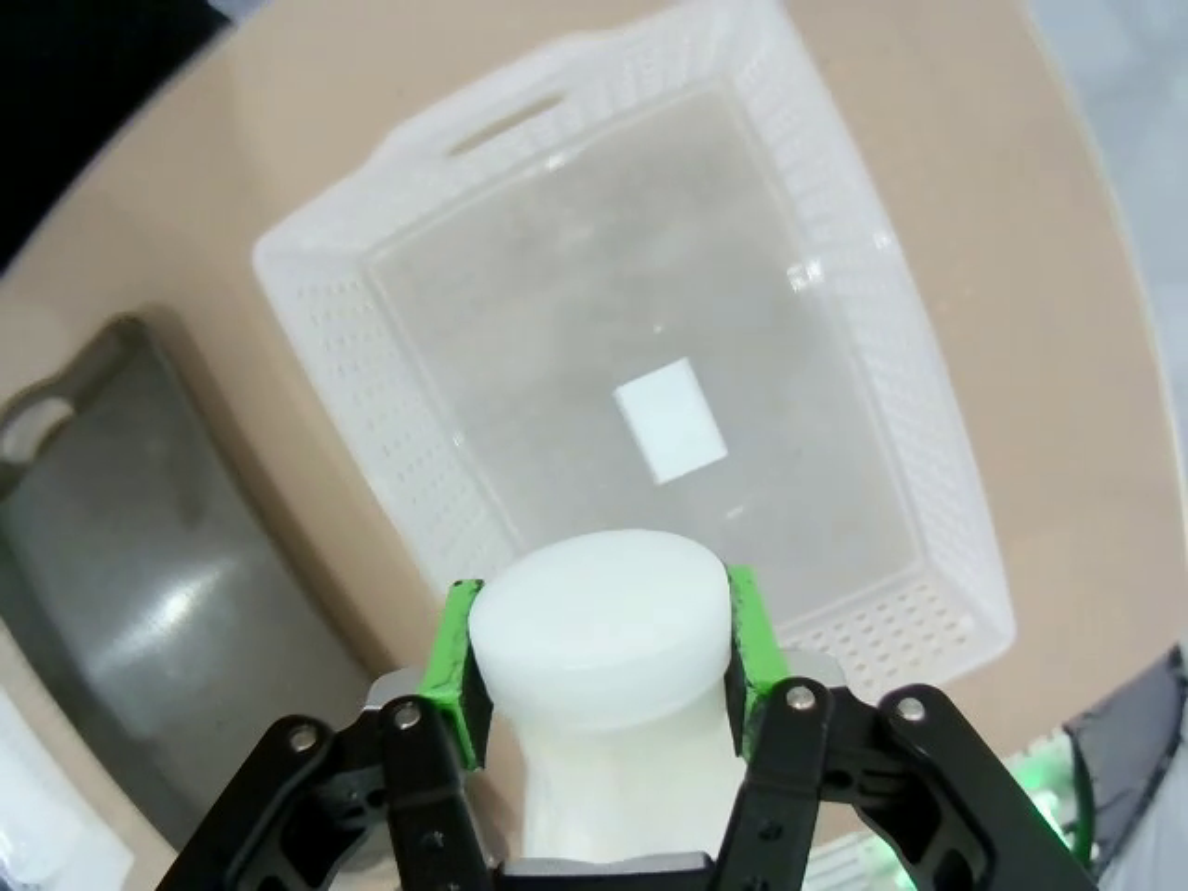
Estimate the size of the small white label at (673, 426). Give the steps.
Real span: about 5.0 cm
Opposite edges: (649, 373), (692, 469)
Span in the image = sqrt((692 - 649)^2 + (469 - 373)^2) = 105 px
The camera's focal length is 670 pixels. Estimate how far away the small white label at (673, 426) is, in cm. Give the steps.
Distance from the camera = focal length * real span / span in the image = 670 * 5.0 / 105 = 31.9 cm
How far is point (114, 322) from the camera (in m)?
0.280
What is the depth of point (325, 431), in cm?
31.9
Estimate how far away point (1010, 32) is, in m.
0.242
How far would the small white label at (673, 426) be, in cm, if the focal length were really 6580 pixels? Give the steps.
Distance from the camera = focal length * real span / span in the image = 6580 * 5.0 / 105 = 313.3 cm
